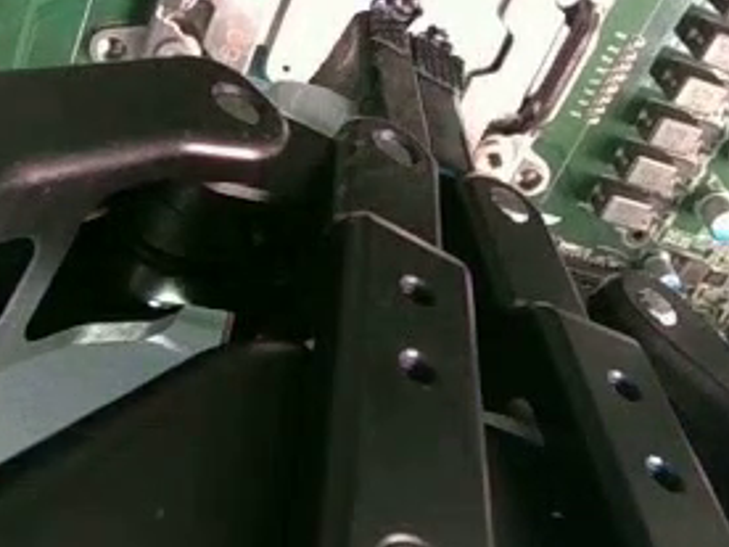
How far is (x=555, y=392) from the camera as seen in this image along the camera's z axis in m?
0.10

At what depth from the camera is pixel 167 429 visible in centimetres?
8.0

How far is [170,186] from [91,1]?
10.8cm

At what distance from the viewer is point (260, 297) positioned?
113 millimetres

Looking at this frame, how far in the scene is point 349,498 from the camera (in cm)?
7.2

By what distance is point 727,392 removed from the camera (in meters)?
0.11

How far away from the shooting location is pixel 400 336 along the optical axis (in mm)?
88

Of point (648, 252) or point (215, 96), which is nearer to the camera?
point (215, 96)

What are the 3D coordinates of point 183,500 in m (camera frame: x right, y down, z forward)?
(-0.013, 0.016, 0.075)

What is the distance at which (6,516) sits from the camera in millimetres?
68

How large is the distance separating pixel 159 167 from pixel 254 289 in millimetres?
19

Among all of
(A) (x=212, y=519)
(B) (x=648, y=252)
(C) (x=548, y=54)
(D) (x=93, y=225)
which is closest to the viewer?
(A) (x=212, y=519)

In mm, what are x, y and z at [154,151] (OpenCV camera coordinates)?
(-20, -12, 99)

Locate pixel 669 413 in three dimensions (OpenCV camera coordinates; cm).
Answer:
(2.7, 1.2, 9.6)

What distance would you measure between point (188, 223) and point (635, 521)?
0.172 ft

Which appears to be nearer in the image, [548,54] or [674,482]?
[674,482]

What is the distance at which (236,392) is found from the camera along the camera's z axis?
0.281 ft

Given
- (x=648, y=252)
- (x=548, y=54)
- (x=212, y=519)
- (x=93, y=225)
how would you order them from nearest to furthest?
(x=212, y=519) < (x=93, y=225) < (x=548, y=54) < (x=648, y=252)

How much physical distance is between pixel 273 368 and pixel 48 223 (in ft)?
0.08

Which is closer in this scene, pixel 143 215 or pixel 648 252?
pixel 143 215

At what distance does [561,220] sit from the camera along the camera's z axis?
241 mm

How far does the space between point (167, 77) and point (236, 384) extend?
3.7 cm
